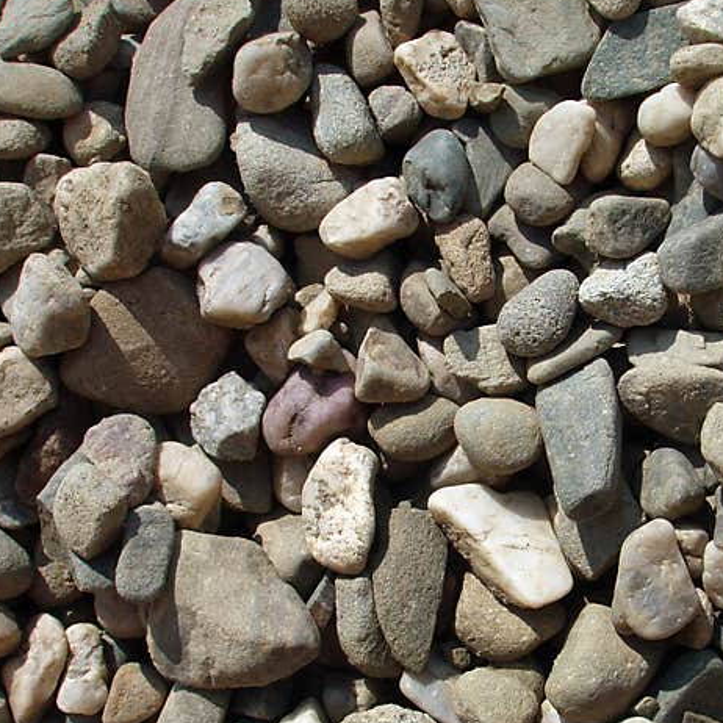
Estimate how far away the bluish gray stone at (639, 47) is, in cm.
33.0
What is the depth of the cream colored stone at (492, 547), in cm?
33.3
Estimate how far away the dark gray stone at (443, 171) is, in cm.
33.6
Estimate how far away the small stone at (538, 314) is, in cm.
32.8
